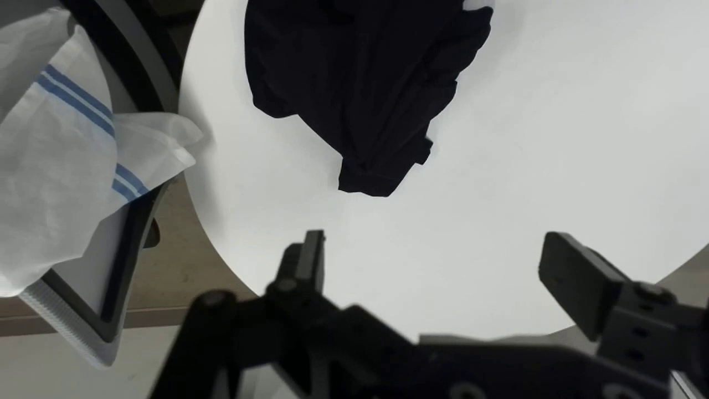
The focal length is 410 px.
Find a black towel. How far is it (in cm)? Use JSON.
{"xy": [355, 61], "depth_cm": 46.3}
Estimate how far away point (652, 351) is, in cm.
8.6
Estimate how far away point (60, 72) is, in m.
0.330
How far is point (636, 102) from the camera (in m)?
0.549
